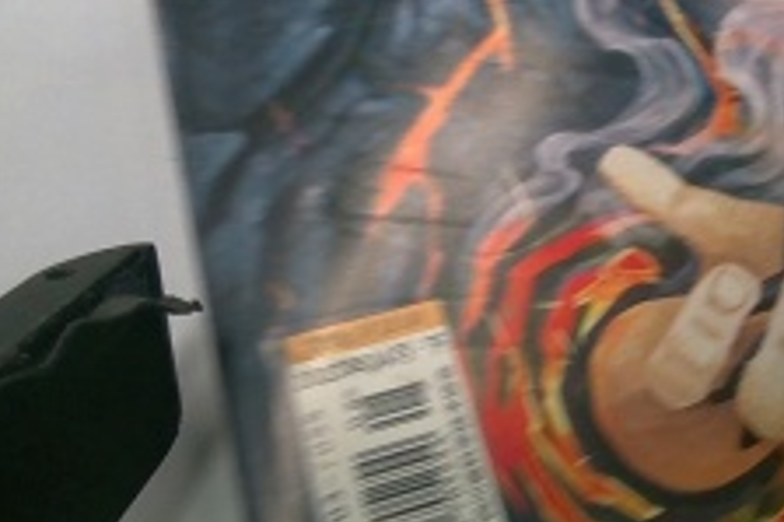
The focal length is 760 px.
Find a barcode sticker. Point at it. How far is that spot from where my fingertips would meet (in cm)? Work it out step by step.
Where the fingertips would meet: pixel (534, 247), depth ≈ 10.8 cm
Barcode sticker: pixel (404, 488), depth ≈ 8.8 cm
Ahead = object depth - fingertip depth = 8.8 - 10.8 = -2.0 cm
Right of the fingertips ≈ -1.6 cm
Down from the fingertips ≈ 2.9 cm
Straight-line distance = √(ahead² + right² + down²) = √((-2.0)² + (-1.6)² + 2.9²) = 3.9 cm
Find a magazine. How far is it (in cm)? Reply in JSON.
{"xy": [666, 264], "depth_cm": 10.0}
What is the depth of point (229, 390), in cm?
9.1
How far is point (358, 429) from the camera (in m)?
0.090
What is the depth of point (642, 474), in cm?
9.0
